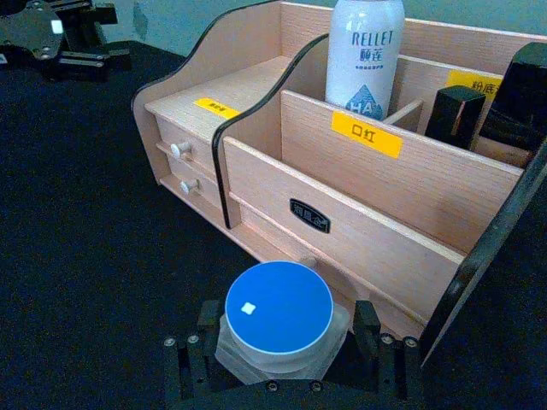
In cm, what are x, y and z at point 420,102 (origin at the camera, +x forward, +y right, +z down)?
(23.0, 10.3, -7.1)

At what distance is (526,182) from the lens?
0.486 ft

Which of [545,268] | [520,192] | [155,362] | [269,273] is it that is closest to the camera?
[520,192]

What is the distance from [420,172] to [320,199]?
0.063 metres

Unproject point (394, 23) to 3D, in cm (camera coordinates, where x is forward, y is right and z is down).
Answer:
(18.9, 7.0, -10.3)

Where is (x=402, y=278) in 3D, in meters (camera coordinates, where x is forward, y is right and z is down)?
(0.166, 0.065, 0.037)

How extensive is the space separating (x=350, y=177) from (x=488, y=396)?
0.488 ft

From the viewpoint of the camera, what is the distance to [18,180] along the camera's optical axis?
0.357m

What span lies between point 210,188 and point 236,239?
2.02 inches

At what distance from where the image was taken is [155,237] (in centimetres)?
28.3

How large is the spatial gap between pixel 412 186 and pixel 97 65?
28.0cm

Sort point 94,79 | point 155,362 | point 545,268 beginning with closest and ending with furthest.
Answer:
point 155,362 → point 545,268 → point 94,79

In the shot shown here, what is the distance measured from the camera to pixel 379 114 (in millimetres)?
225

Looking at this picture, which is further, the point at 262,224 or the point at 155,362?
the point at 262,224

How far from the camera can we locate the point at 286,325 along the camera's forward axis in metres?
0.159

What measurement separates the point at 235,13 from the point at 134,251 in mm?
235

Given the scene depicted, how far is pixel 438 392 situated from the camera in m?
0.184

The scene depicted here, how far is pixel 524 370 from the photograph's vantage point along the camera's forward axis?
18.9 centimetres

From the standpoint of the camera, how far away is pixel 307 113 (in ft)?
0.776

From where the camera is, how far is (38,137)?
1.409ft

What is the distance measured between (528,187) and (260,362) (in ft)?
0.474

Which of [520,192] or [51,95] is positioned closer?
[520,192]

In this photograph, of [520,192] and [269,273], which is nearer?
[520,192]
